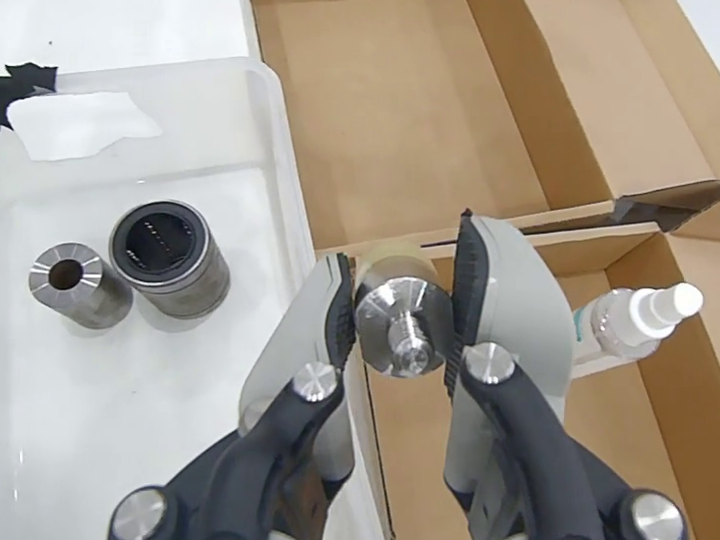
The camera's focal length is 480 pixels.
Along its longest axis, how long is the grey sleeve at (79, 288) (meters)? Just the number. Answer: 0.06
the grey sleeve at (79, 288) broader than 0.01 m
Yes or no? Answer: Yes
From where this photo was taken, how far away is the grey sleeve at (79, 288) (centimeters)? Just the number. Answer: 25
